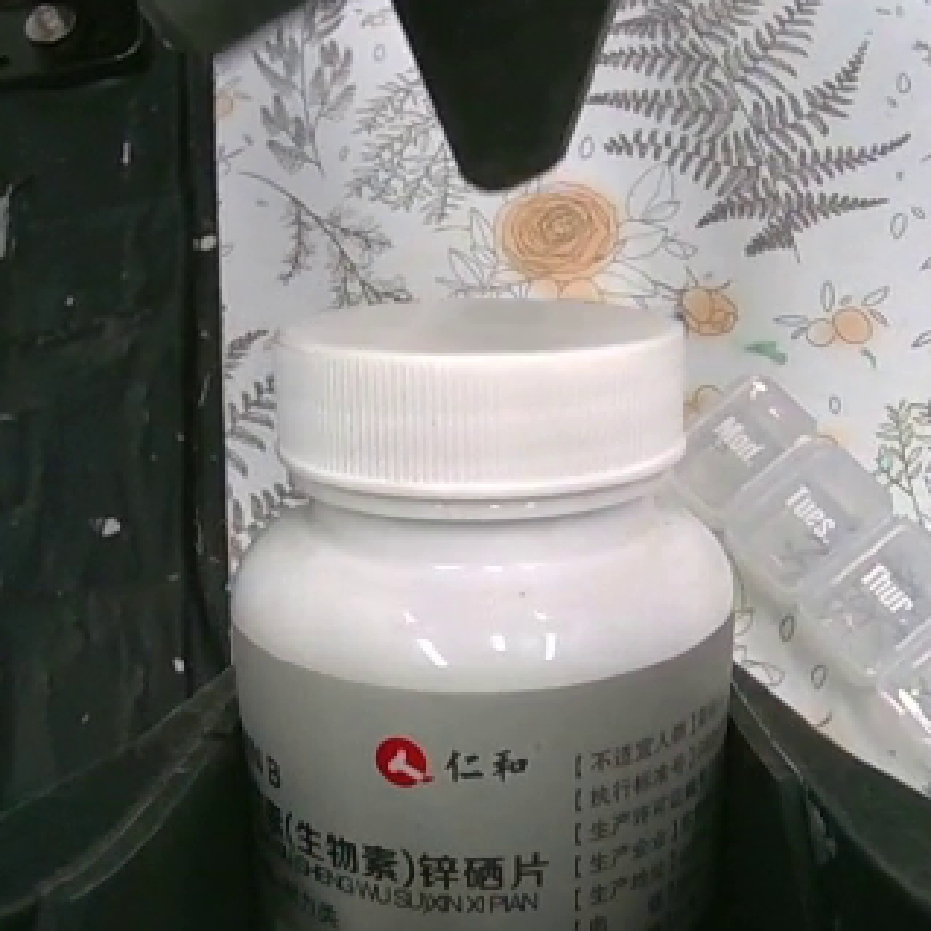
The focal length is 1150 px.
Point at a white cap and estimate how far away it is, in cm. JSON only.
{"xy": [483, 412], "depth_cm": 9.3}
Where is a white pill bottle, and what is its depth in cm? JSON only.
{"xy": [483, 696], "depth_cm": 9.5}
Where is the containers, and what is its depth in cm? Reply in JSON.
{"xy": [897, 608], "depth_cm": 28.7}
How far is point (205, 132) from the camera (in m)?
0.41
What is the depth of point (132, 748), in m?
0.11
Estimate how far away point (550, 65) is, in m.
0.15
